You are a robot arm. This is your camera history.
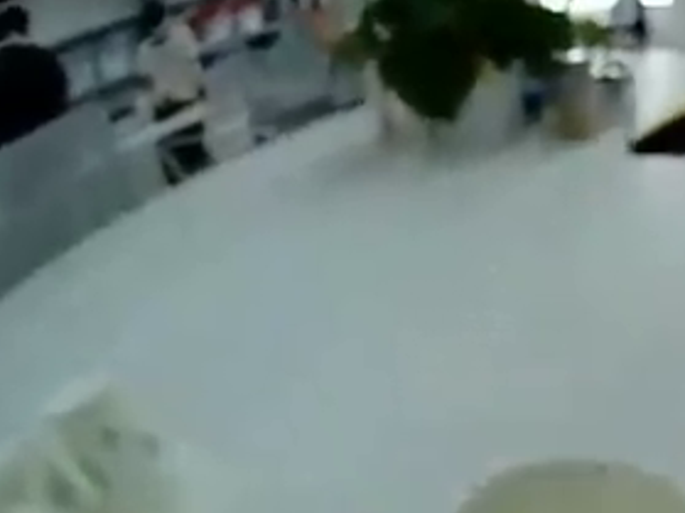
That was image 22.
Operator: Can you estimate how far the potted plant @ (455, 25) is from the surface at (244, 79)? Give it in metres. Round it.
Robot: Around 2.20 meters
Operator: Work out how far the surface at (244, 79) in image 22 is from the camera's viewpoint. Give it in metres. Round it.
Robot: Around 2.62 meters
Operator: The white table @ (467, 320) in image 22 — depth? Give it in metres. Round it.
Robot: Around 0.35 meters
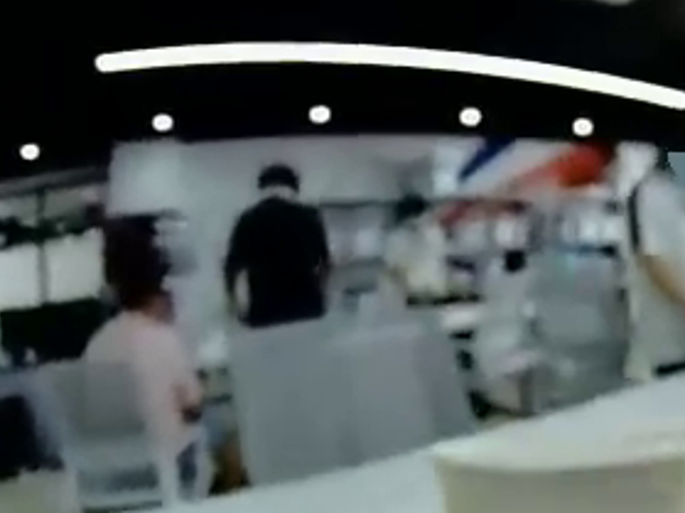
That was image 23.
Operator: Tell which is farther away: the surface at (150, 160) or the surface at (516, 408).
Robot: The surface at (150, 160)
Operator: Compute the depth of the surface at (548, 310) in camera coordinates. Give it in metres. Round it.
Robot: Around 2.71 meters
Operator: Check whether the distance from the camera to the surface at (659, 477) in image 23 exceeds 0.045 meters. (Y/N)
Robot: Y
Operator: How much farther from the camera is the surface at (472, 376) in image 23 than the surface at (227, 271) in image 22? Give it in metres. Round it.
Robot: 1.96 meters
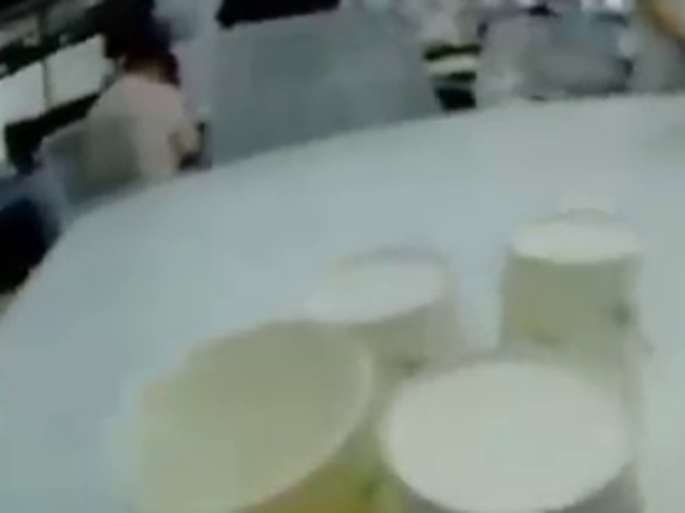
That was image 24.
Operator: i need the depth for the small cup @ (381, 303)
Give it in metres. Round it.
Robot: Around 0.15 meters
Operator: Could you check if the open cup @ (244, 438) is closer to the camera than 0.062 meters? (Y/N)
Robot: N
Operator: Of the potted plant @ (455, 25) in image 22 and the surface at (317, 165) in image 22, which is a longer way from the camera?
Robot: The surface at (317, 165) in image 22
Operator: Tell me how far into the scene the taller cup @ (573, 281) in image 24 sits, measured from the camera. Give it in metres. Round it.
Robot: Around 0.15 meters
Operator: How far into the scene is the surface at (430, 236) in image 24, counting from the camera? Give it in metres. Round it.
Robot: Around 0.42 meters
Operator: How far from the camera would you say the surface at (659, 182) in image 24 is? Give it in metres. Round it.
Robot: Around 0.45 meters
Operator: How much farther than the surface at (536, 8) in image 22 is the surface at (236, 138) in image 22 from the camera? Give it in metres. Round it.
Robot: Around 2.06 meters
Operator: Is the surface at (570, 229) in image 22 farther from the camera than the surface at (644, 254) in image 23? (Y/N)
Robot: N
